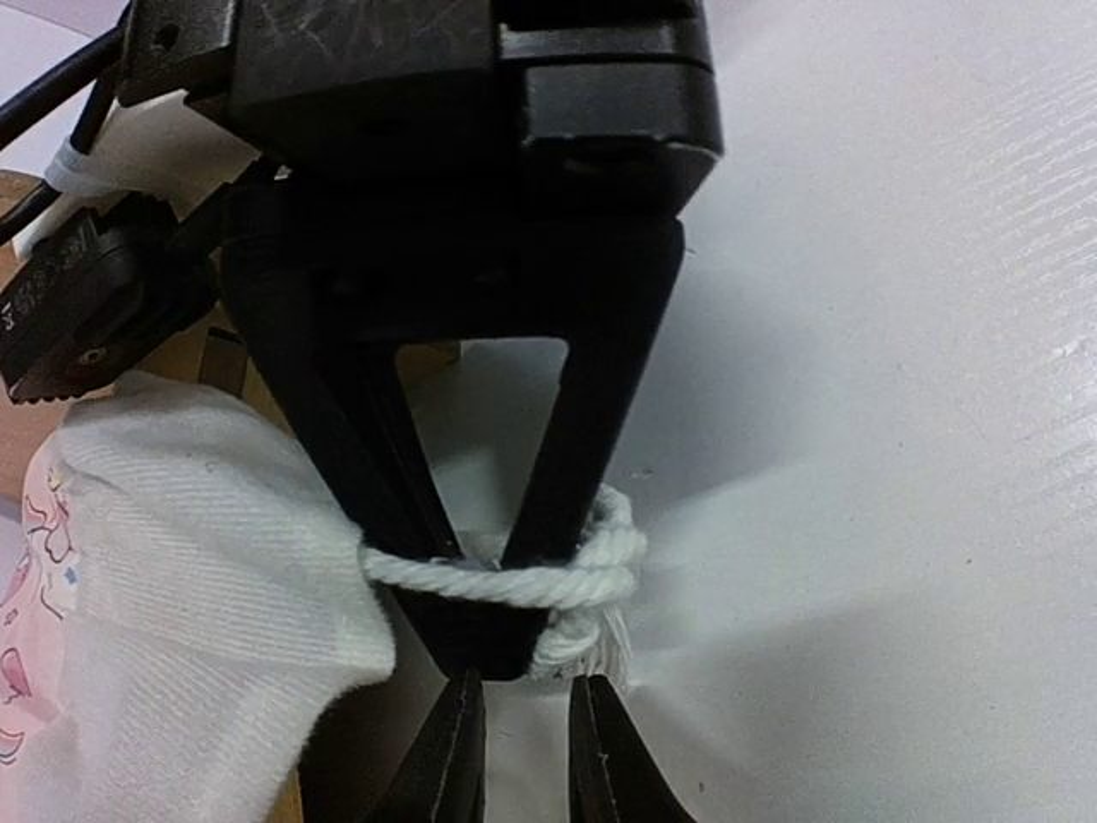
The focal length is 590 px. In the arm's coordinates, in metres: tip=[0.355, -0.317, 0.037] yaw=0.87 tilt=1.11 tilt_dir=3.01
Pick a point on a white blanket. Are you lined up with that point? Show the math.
White blanket: pixel (189, 564)
Where the gripper would land if it went straight down: (640, 689)
Gap right in the image ~ -0.024 m
Gap up in the image ~ 0.019 m
Image right, in the arm's axes = (cos(yaw), sin(yaw)) = (cos(0.87), sin(0.87)) = (0.645, 0.764)
Image up, in the arm's axes = (-sin(yaw), cos(yaw)) = (-0.764, 0.645)
Move = gap right * image right + gap up * image up = -0.024 * (0.645, 0.764) + 0.019 * (-0.764, 0.645) = (-0.030, -0.006) m
Goal = tip + move = (0.355, -0.317) + (-0.030, -0.006) = (0.325, -0.323) m
Distance to move = sqrt((-0.030)**2 + (-0.006)**2) = 0.031 m
Lined up (within 0.02 m)? 0.031 >= 0.02, so no
